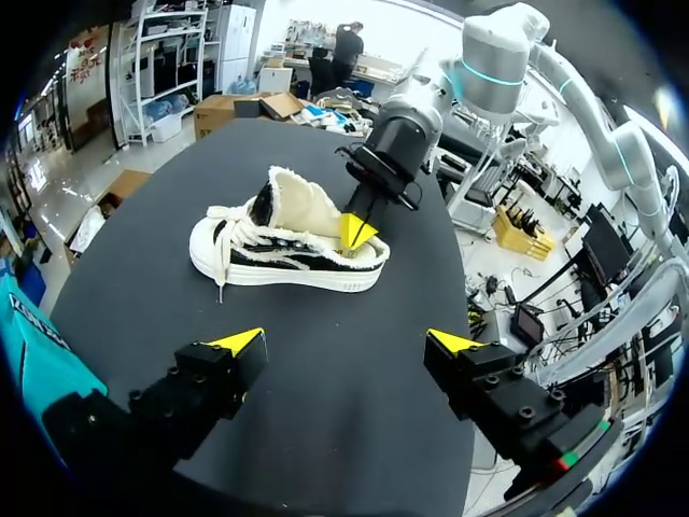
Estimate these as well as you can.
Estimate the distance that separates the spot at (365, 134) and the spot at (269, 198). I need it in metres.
1.397 m
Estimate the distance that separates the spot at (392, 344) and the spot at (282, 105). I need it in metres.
1.512 m
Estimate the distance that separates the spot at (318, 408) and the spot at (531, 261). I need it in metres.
2.717 m
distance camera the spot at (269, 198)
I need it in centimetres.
20.3 cm
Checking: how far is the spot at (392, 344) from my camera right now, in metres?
0.261 m
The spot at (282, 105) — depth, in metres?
1.213 m
